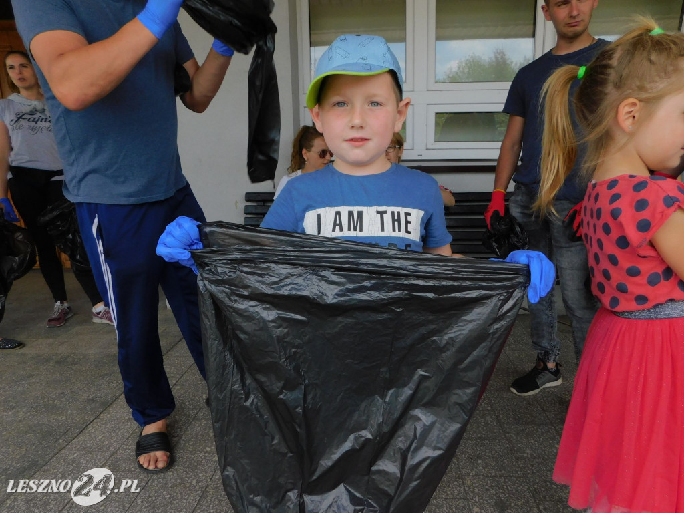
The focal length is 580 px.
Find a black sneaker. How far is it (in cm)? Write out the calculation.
Position in the image: (537, 380)
Edge pixels: (511, 390), (560, 372)
Apparent size = sqrt((560 - 511)**2 + (390 - 372)**2) = 52 px
True size ~ 20.5 cm
Distance = focal length * true size / apparent size = 580 * 20.5 / 52 = 228.7 cm
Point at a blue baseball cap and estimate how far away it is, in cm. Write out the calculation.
Position in the image: (353, 61)
Edge pixels: (308, 86), (390, 49)
Apparent size = sqrt((390 - 308)**2 + (86 - 49)**2) = 90 px
True size ~ 19.8 cm
Distance = focal length * true size / apparent size = 580 * 19.8 / 90 = 127.6 cm
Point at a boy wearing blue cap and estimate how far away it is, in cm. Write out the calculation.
Position in the image: (362, 158)
Edge pixels: (345, 35), (374, 242)
Apparent size = sqrt((374 - 345)**2 + (242 - 35)**2) = 209 px
True size ~ 49.9 cm
Distance = focal length * true size / apparent size = 580 * 49.9 / 209 = 138.5 cm
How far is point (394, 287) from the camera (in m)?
1.125
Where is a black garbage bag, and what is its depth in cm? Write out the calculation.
Position in the image: (65, 232)
Edge pixels: (52, 204), (84, 269)
Apparent size = sqrt((84 - 52)**2 + (269 - 204)**2) = 72 px
True size ~ 34.1 cm
Distance = focal length * true size / apparent size = 580 * 34.1 / 72 = 274.7 cm
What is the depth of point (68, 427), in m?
2.099
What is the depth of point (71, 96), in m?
1.377
